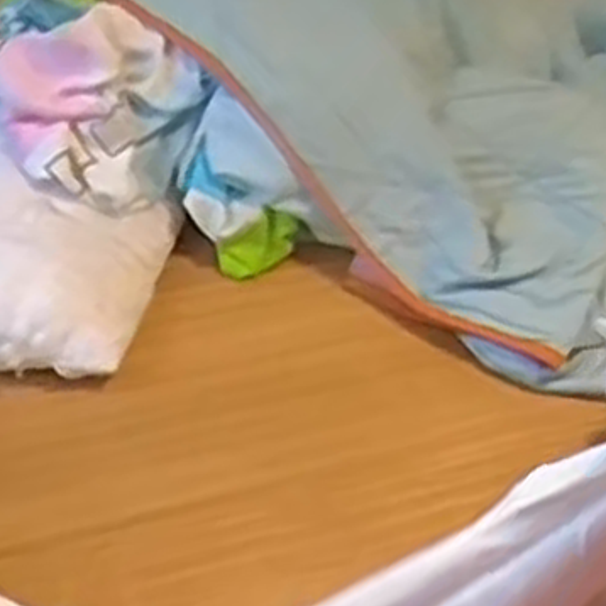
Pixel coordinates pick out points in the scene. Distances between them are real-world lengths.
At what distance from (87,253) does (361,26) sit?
39.4cm

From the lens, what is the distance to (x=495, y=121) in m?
1.335

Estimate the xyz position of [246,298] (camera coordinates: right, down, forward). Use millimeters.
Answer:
(-60, -5, 1324)

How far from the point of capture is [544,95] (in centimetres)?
135.9

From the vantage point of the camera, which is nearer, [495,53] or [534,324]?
[534,324]

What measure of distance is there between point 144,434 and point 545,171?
50.8cm

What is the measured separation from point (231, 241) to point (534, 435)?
378 millimetres

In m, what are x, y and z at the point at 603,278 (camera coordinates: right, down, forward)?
(0.306, -0.025, 1.244)

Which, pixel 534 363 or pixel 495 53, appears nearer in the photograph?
pixel 534 363

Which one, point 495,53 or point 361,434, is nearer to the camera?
point 361,434

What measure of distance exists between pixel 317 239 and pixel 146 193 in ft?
0.617

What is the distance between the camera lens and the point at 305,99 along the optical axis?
4.325ft

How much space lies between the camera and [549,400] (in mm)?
1236

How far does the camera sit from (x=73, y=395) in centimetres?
121.8

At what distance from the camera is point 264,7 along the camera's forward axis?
1358 millimetres

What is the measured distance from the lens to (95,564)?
3.612 ft

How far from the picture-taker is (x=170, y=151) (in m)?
1.337

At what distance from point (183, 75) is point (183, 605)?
55.5cm

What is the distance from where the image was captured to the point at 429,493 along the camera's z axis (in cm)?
114.8

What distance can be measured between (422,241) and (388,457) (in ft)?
0.757

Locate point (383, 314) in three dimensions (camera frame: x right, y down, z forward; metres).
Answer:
(0.085, 0.011, 1.307)
